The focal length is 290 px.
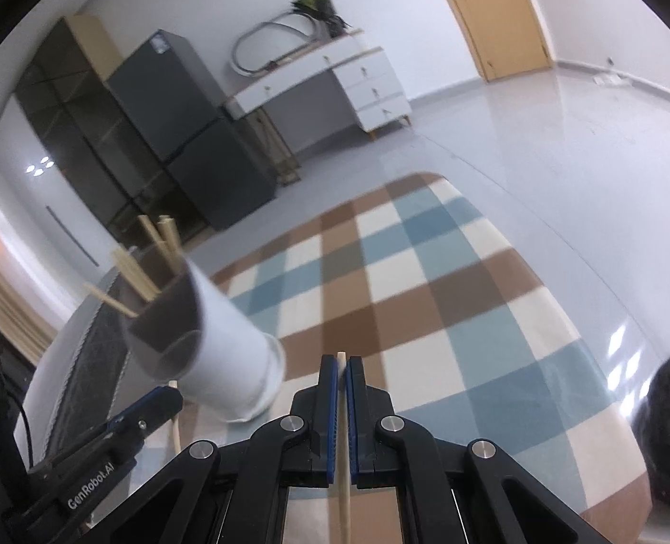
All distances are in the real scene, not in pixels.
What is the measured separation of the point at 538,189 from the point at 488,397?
920 millimetres

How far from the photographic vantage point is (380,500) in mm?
168

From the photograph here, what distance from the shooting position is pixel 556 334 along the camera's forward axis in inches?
7.41

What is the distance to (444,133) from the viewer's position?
1430 millimetres

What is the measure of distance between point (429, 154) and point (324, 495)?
1.441m

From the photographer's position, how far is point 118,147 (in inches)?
58.45

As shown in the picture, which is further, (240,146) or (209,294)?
(240,146)

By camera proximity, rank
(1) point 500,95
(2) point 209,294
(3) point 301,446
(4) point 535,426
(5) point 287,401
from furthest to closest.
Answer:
(1) point 500,95
(5) point 287,401
(2) point 209,294
(4) point 535,426
(3) point 301,446

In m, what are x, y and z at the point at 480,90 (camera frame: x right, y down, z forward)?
(1.132, -1.463, 1.792)

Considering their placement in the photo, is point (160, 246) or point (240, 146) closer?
point (160, 246)

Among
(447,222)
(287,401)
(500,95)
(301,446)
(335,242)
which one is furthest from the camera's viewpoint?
(500,95)

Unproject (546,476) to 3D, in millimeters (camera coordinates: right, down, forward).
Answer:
(142, 135, 121)

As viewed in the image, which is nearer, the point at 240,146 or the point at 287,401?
the point at 287,401

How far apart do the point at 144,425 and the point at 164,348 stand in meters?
0.158

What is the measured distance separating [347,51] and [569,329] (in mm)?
1803

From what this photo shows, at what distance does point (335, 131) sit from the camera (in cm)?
212.3

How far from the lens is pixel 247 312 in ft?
1.399

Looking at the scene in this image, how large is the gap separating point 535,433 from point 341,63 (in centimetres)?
187.3

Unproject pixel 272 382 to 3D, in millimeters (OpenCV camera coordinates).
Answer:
(-65, 112, 279)

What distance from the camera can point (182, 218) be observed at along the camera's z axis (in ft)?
6.306

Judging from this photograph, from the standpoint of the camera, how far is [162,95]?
1292 millimetres

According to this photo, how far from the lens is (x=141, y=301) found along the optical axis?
0.875 ft

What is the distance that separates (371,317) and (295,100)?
213.5cm
